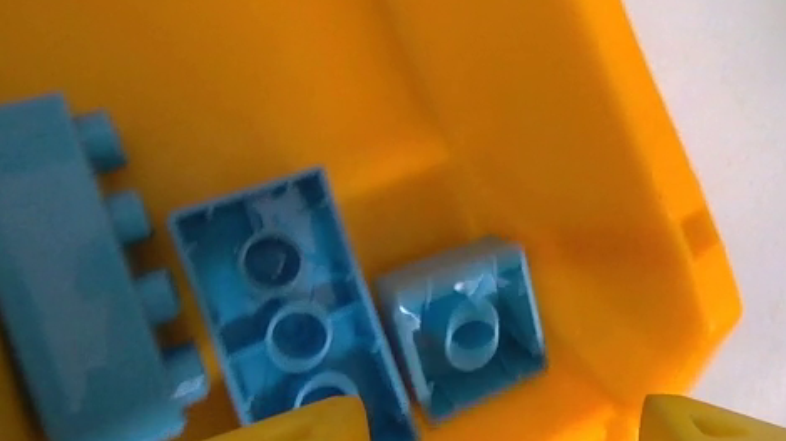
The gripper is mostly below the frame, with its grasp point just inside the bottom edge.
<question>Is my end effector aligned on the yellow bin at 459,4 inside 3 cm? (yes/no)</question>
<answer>no</answer>
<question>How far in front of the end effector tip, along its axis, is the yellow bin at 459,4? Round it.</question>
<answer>7 cm</answer>
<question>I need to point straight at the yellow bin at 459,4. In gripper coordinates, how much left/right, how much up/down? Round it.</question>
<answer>left 1 cm, up 5 cm</answer>
